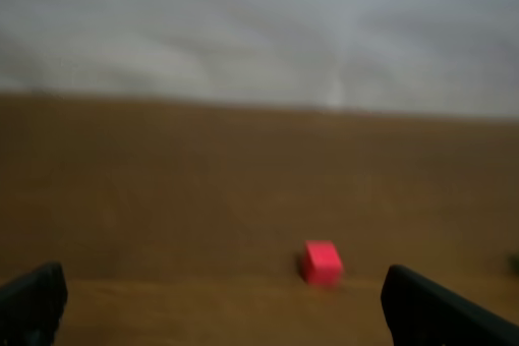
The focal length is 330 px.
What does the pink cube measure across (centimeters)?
3.3
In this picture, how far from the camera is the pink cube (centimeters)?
29.4
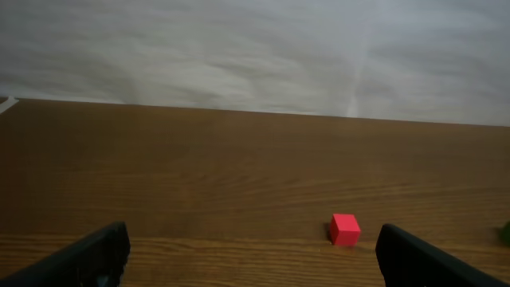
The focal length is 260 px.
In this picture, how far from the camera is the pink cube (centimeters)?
30.1
